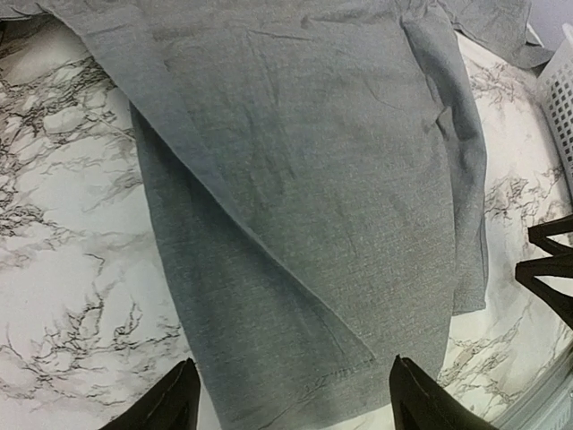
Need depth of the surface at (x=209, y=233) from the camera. 18.6 cm
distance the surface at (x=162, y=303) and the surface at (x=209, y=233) 5.5 cm
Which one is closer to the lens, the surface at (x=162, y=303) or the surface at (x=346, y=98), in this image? The surface at (x=162, y=303)
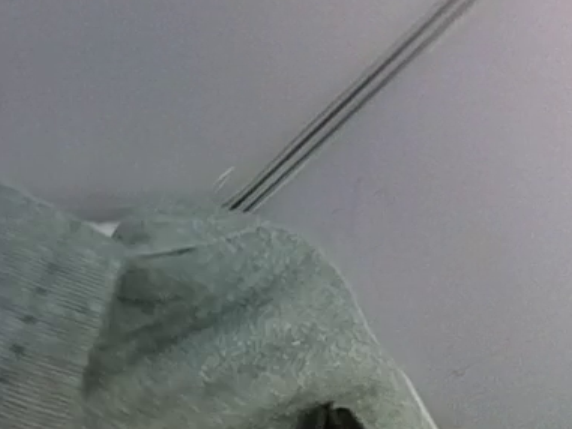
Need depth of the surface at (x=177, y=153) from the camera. 66.6 cm
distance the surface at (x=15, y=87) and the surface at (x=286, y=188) 55.2 cm
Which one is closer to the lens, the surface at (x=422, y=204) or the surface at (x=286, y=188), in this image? The surface at (x=422, y=204)
